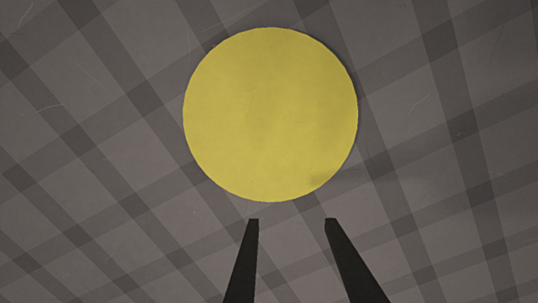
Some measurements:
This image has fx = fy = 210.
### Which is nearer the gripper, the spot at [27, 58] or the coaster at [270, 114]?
the coaster

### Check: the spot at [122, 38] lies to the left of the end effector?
yep

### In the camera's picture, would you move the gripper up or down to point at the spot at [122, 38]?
up

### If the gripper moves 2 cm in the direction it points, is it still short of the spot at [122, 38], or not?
yep

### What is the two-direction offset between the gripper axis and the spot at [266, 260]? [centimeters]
1.4 cm to the left; 6.5 cm down

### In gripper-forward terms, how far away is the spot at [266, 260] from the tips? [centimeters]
4.1 cm

